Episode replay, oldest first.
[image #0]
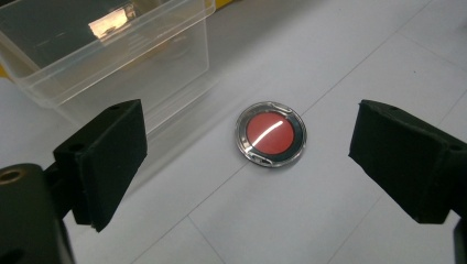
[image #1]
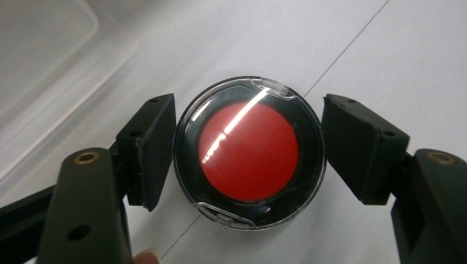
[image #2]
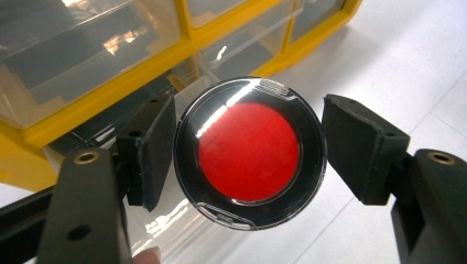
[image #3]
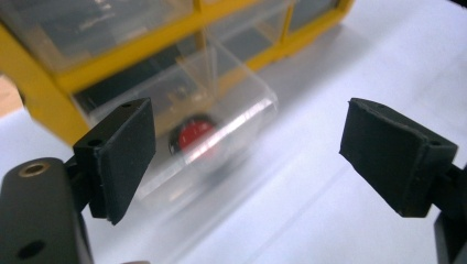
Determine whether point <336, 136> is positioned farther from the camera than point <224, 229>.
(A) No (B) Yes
B
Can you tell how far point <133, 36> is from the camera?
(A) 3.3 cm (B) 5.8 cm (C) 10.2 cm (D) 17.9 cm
D
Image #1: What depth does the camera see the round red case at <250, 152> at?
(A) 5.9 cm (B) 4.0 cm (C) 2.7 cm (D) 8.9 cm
D
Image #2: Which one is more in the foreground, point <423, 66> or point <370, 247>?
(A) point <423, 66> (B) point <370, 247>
B
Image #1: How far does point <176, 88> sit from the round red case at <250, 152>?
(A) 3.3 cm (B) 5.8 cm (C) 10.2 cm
B
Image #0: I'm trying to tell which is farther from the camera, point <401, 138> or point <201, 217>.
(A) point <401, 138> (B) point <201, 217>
B
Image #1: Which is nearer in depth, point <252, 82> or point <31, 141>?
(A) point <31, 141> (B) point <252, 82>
B
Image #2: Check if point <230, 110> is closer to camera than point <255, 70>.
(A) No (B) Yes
B
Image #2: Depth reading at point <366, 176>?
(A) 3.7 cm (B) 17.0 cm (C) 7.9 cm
C
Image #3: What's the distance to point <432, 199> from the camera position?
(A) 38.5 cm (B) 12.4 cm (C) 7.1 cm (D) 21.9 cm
C
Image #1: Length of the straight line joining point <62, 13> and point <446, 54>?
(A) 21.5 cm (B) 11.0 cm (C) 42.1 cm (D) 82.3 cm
A
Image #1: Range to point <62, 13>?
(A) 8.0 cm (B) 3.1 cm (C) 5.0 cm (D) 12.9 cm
D
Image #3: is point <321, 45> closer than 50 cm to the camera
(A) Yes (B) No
A
